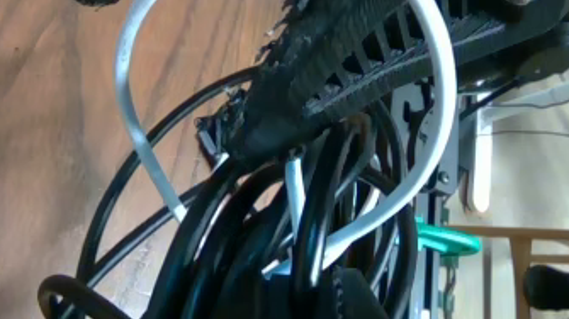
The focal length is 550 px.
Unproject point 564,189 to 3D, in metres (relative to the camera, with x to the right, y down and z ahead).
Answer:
(1.090, 0.115, 2.112)

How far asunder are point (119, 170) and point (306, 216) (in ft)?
0.63

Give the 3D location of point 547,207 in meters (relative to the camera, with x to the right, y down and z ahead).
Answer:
(0.970, 0.177, 2.010)

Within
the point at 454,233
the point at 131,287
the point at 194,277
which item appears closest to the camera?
the point at 194,277

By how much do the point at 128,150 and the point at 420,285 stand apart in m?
0.20

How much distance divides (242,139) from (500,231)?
1490 millimetres

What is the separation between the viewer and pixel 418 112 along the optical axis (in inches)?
14.46

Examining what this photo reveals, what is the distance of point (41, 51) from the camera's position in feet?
0.87

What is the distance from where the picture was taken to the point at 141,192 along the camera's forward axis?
0.28 m

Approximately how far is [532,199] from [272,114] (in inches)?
81.74

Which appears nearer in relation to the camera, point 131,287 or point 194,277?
point 194,277

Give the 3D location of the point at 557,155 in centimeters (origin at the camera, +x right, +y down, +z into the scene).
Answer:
(108.6, -1.7, 214.6)

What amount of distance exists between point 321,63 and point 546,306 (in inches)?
56.94

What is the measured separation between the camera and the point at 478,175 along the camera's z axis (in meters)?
1.80

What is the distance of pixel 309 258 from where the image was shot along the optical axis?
0.09 meters

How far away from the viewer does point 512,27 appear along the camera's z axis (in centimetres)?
10.5

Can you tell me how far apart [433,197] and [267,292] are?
1.013 feet

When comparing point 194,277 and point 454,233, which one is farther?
point 454,233

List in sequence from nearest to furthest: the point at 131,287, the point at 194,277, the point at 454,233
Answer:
the point at 194,277 → the point at 131,287 → the point at 454,233

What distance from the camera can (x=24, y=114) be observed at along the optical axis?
0.842ft

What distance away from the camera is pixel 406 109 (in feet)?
1.21

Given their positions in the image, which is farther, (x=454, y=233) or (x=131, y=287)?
(x=454, y=233)

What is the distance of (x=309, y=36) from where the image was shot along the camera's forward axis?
8.8 centimetres
